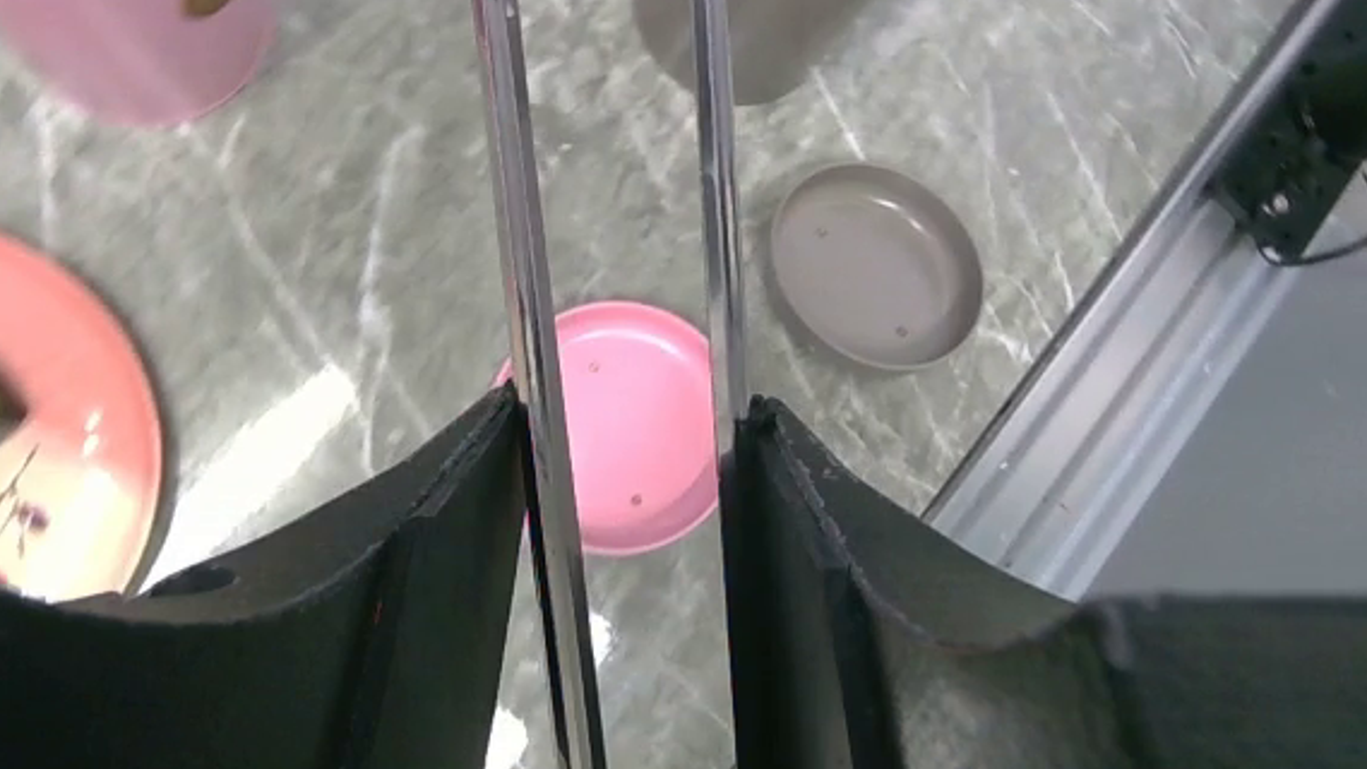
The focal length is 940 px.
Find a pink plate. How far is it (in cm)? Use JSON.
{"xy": [635, 361], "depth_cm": 44.3}
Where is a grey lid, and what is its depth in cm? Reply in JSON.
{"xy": [875, 260], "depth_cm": 48.6}
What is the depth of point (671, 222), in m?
0.466
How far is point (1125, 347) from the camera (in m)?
0.516
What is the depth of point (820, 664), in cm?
7.6
